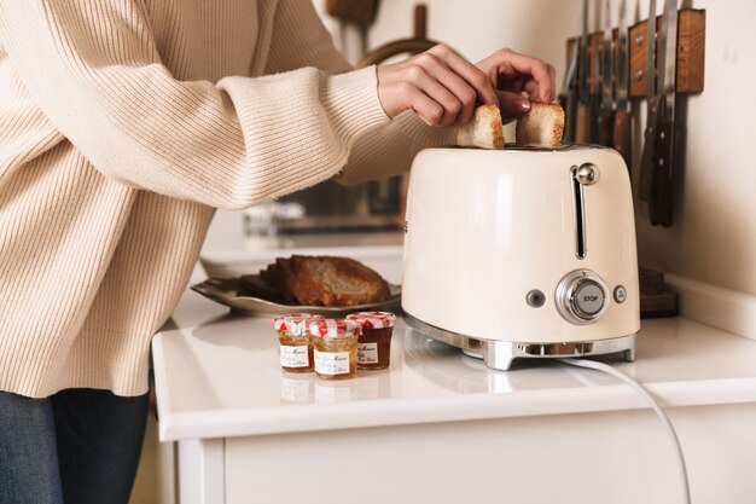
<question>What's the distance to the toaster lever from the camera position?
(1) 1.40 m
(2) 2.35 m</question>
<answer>1</answer>
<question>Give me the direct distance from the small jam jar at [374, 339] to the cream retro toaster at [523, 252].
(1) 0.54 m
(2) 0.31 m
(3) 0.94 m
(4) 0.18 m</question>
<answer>4</answer>
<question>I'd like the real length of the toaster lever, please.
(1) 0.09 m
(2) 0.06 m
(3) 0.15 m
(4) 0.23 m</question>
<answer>1</answer>
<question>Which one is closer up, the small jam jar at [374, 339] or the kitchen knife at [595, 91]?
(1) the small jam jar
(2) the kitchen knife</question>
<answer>1</answer>
